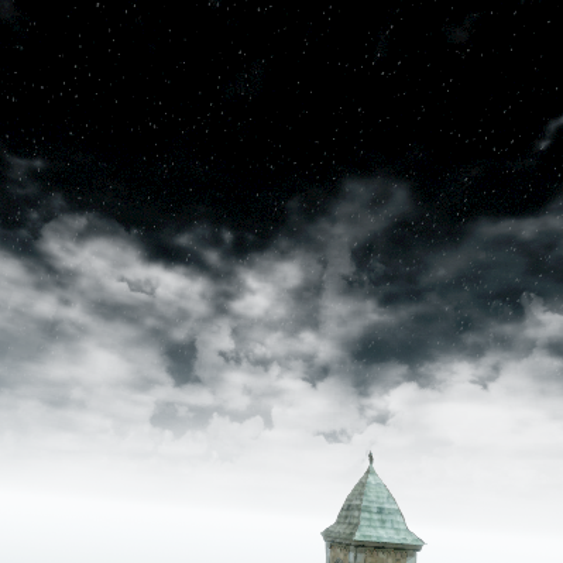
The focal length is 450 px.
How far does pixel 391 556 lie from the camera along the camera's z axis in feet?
96.6

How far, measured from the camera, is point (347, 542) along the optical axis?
2965cm

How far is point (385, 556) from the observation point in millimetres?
29336

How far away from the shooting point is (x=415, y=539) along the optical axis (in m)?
30.3

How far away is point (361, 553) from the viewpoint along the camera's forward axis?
28.9 meters

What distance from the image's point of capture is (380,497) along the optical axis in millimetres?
32155

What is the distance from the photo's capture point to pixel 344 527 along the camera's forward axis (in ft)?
103

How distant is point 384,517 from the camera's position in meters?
31.1

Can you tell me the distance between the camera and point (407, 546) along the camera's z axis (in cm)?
2984
